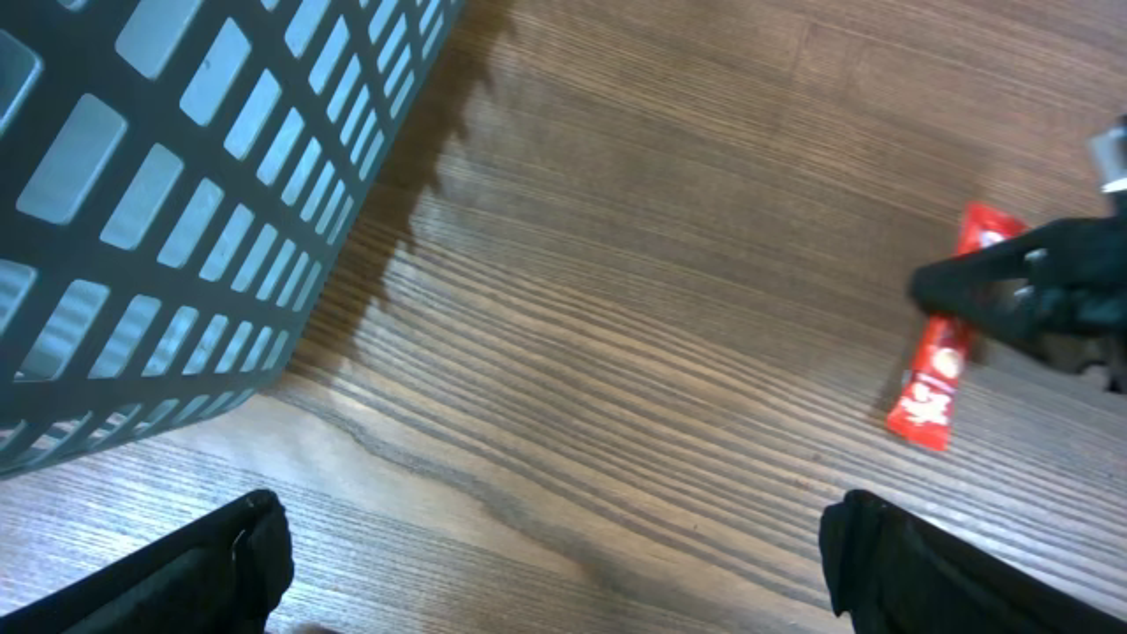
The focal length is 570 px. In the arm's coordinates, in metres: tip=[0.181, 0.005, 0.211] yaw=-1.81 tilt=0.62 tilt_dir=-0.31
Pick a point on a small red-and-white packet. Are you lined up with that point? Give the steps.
Small red-and-white packet: at (921, 412)
Spot straight below the gripper: (542, 443)
Offset right in the picture ≈ 0.216 m
Offset up in the picture ≈ 0.019 m
Picture right, in the arm's axes = (cos(yaw), sin(yaw)) = (cos(-1.81), sin(-1.81)) = (-0.237, -0.972)
Picture up, in the arm's axes = (-sin(yaw), cos(yaw)) = (0.972, -0.237)
Move = offset right × picture right + offset up × picture up = 0.216 × (-0.237, -0.972) + 0.019 × (0.972, -0.237) = (-0.033, -0.214) m
New position = tip + move = (0.181, 0.005) + (-0.033, -0.214) = (0.148, -0.209) m
Length of the move = √((-0.033)² + (-0.214)²) = 0.217 m
Lined up (within 0.02 m)? 0.217 ≥ 0.02, so no
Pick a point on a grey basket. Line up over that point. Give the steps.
Grey basket: at (201, 113)
Spot straight below the gripper: (542, 443)
Offset right in the picture ≈ -0.094 m
Offset up in the picture ≈ 0.093 m
Picture right, in the arm's axes = (cos(yaw), sin(yaw)) = (cos(-1.81), sin(-1.81)) = (-0.237, -0.972)
Picture up, in the arm's axes = (-sin(yaw), cos(yaw)) = (0.972, -0.237)
Move = offset right × picture right + offset up × picture up = -0.094 × (-0.237, -0.972) + 0.093 × (0.972, -0.237) = (0.113, 0.069) m
New position = tip + move = (0.181, 0.005) + (0.113, 0.069) = (0.294, 0.074) m
Length of the move = √(0.113² + 0.069²) = 0.132 m
Lined up before moving (within 0.02 m)? 0.132 ≥ 0.02, so no
